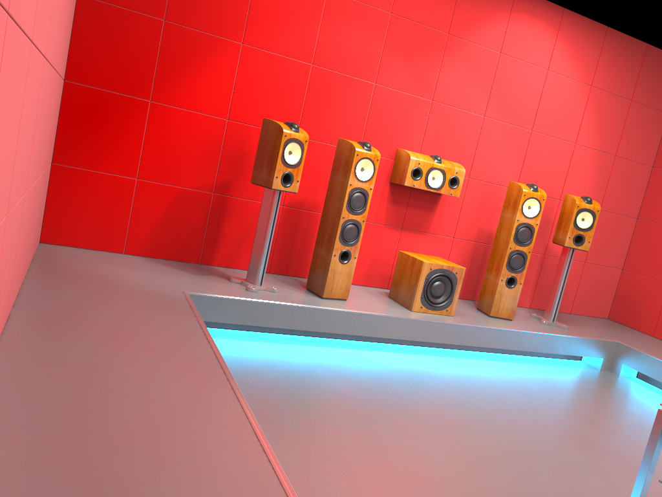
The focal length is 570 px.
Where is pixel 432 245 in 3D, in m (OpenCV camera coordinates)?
(0.82, -0.02, 4.64)

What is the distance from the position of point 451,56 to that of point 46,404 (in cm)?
372

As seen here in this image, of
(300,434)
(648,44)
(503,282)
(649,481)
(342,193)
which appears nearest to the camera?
(649,481)

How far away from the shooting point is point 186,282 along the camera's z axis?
3390 mm

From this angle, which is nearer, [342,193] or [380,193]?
[342,193]

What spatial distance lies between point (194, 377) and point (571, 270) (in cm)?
420

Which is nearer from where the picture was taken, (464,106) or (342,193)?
(342,193)

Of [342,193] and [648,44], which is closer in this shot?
[342,193]

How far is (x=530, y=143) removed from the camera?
15.7 feet

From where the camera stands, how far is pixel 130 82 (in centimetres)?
355

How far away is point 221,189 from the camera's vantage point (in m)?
3.90

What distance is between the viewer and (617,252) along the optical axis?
5450mm

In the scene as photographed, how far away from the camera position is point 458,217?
4687 mm

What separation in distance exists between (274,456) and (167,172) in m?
2.54

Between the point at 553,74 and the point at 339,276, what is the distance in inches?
102

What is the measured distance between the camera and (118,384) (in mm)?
1888

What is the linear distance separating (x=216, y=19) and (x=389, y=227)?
6.32 ft

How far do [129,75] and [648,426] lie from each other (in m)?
3.82

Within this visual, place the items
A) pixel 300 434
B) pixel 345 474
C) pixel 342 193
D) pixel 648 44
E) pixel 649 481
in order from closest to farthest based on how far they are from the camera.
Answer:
pixel 649 481 → pixel 345 474 → pixel 300 434 → pixel 342 193 → pixel 648 44

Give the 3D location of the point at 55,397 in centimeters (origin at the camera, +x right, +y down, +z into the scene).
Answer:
(-82, 44, 171)

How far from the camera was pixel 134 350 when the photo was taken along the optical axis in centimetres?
220

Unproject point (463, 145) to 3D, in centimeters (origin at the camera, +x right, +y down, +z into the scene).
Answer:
(106, -82, 456)

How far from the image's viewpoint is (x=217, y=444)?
1.65 metres
